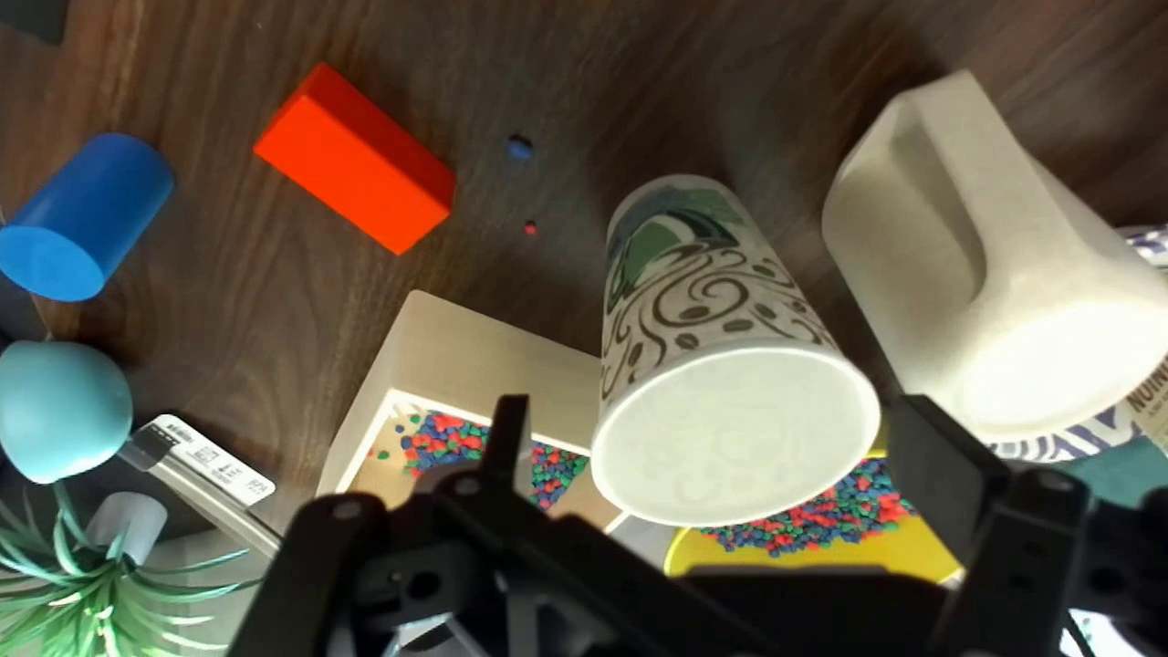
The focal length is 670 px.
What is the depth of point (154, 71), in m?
0.23
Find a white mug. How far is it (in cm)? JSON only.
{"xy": [995, 265], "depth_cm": 19.3}
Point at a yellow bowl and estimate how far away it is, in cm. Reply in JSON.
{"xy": [820, 547], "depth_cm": 42.4}
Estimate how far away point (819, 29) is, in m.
0.23
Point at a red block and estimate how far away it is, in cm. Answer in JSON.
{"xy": [356, 161], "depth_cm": 22.0}
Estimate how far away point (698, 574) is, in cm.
9.6
